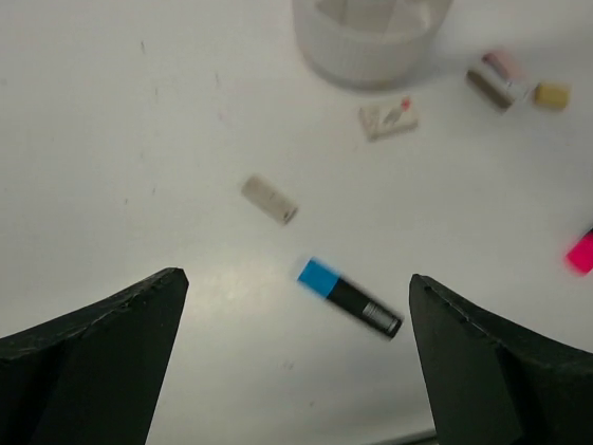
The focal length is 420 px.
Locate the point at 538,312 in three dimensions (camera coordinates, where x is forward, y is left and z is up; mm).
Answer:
(395, -238, -88)

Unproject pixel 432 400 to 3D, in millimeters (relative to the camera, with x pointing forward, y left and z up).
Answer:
(117, -39, -51)

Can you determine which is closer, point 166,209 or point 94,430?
point 94,430

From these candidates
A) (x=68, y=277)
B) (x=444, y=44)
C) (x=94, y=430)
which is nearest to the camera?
(x=94, y=430)

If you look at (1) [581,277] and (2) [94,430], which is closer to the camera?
(2) [94,430]

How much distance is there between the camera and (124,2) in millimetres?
455

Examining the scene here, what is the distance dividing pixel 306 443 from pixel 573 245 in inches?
12.93

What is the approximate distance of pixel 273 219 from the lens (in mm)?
408

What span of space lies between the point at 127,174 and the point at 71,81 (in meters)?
0.118

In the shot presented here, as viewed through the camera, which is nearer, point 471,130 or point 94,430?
point 94,430

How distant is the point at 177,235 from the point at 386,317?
213 millimetres

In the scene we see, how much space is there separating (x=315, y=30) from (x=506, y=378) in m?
0.362

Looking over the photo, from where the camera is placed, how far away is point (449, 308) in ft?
0.341

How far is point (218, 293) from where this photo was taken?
39.1 cm

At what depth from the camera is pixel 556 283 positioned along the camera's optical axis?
0.401 meters

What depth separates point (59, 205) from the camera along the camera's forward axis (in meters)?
0.406

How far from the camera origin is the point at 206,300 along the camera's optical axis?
0.390 meters

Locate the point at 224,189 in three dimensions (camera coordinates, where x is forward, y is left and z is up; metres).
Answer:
(0.413, 0.070, 0.032)

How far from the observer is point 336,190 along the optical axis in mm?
416

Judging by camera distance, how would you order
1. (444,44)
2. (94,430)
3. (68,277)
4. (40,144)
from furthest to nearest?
(444,44) → (40,144) → (68,277) → (94,430)

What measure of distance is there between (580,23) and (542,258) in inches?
11.13

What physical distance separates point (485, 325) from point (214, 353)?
32.6cm

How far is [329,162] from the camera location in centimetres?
42.3
